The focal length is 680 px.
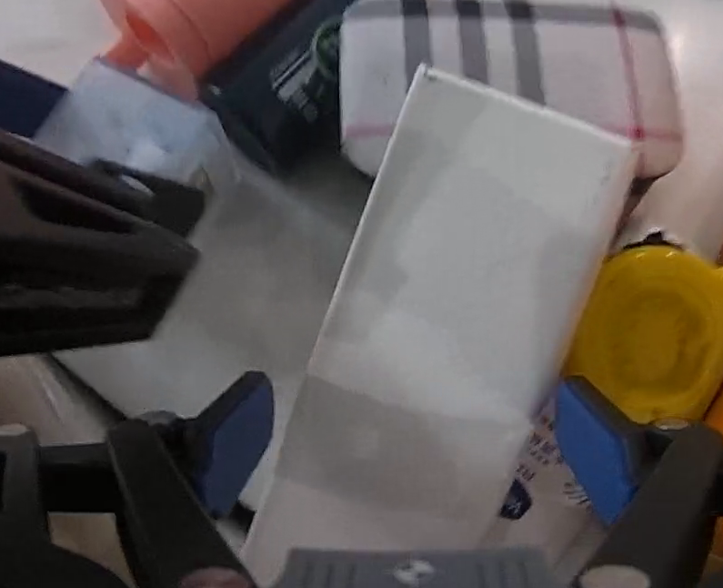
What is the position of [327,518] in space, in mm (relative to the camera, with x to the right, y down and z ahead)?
(-9, 58, 169)

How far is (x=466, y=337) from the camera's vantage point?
0.161 m

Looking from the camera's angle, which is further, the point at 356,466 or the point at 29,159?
the point at 356,466

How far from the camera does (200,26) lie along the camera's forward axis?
0.193m

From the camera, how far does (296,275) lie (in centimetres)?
22.1

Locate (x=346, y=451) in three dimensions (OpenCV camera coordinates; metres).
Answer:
(-0.004, 0.039, 0.168)

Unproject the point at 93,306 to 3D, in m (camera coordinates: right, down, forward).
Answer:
(-0.040, 0.002, 0.096)

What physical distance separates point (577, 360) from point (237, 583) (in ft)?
0.438

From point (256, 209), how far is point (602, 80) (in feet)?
0.390

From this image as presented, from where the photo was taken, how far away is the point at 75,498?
0.086 metres

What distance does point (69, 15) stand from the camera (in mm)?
241

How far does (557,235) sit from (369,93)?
0.069m

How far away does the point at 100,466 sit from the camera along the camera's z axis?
8.8 cm

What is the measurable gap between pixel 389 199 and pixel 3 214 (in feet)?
0.335

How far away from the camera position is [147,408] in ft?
0.694

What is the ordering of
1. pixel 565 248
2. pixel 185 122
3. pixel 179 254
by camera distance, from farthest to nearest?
pixel 185 122
pixel 565 248
pixel 179 254

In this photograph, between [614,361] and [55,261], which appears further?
[614,361]

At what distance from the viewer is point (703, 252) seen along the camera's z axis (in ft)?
0.737

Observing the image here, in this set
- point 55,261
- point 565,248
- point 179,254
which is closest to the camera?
point 55,261

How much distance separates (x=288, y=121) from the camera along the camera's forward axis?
203mm

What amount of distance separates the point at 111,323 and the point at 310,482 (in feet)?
0.273

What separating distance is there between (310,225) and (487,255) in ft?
0.266

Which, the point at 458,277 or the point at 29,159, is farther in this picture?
the point at 458,277
